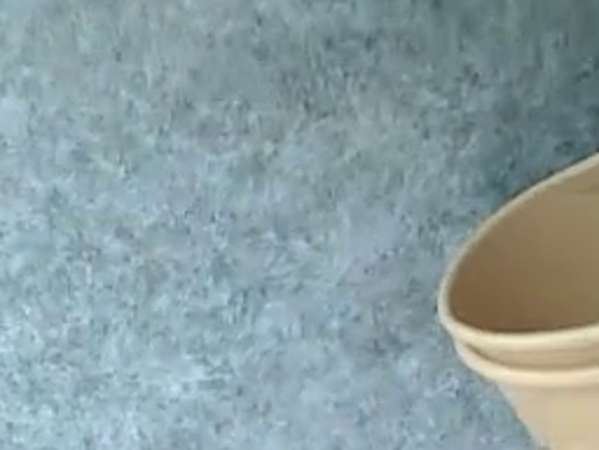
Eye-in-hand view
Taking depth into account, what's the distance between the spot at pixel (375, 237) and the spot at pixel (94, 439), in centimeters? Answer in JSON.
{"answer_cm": 8.1}
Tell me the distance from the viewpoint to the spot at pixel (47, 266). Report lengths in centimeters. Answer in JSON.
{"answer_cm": 23.2}
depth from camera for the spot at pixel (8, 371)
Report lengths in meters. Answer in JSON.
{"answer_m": 0.240}
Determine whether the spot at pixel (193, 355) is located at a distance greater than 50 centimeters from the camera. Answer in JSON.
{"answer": false}
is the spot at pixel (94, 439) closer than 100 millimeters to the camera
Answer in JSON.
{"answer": false}
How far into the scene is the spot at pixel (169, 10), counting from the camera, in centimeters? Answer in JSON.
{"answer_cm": 21.5}
